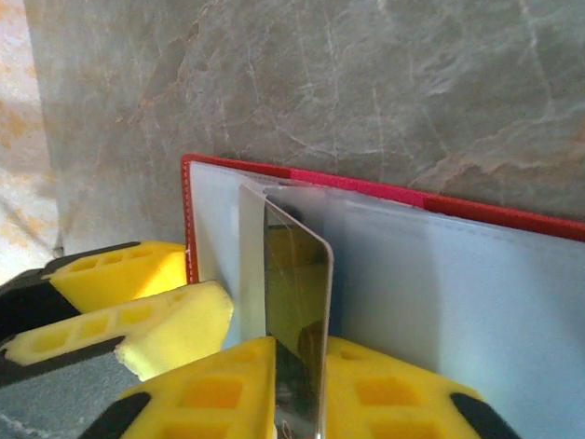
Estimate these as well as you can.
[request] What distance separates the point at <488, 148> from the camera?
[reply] 6.6 centimeters
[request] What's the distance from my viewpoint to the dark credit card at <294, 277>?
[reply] 9.0 centimeters
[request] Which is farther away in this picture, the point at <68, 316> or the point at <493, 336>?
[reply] the point at <68, 316>
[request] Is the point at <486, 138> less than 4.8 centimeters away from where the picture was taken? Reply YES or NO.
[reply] NO
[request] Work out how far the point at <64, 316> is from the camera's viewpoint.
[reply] 14.8 centimeters
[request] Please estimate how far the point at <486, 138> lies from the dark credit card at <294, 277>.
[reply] 5.2 centimeters
